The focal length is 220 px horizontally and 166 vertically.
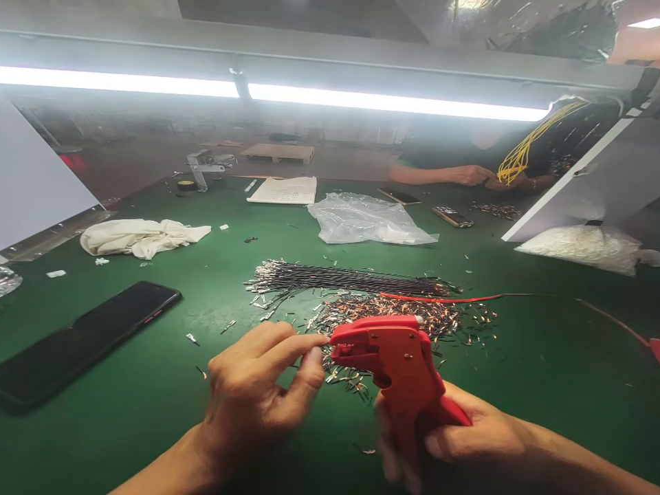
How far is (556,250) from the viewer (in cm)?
45.2

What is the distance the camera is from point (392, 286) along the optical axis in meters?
0.353

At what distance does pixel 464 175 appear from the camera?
0.705 metres

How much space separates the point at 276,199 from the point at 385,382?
1.963 feet

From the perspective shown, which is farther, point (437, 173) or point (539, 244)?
point (437, 173)

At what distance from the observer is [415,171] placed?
0.795 meters

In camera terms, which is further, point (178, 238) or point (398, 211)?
point (398, 211)

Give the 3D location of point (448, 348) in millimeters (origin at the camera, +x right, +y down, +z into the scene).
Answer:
(153, 174, 280)

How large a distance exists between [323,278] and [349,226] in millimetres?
195

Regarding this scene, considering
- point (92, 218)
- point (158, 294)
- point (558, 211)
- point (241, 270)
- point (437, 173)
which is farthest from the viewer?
point (437, 173)

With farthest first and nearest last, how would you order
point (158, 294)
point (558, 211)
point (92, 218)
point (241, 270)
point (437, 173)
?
point (437, 173) > point (92, 218) > point (558, 211) > point (241, 270) > point (158, 294)

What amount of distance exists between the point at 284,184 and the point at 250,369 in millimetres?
720

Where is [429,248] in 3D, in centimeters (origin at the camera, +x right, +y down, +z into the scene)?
(22.2, 0.2, 48.3)

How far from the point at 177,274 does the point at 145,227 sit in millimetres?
141

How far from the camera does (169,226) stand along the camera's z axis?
426 mm

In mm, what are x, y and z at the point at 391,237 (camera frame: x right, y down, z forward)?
(133, -29, 468)

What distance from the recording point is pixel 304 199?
0.639m

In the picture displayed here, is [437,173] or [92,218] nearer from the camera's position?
[92,218]

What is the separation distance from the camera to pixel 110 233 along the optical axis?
37.8 centimetres

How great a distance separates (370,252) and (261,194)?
1.358 feet

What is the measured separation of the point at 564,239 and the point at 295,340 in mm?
589

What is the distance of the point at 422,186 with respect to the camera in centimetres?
85.9

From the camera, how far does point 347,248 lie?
18.06 inches
